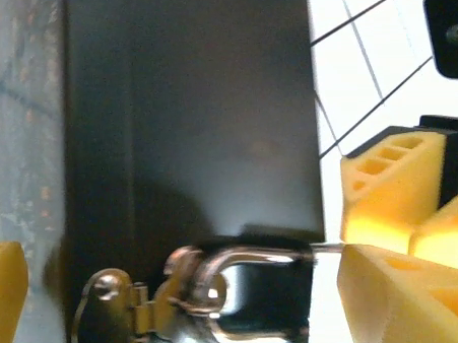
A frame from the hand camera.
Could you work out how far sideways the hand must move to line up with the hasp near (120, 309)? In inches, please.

left 0.5 in

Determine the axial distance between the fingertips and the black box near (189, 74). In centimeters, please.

2.9 cm

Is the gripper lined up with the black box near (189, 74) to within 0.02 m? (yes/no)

no

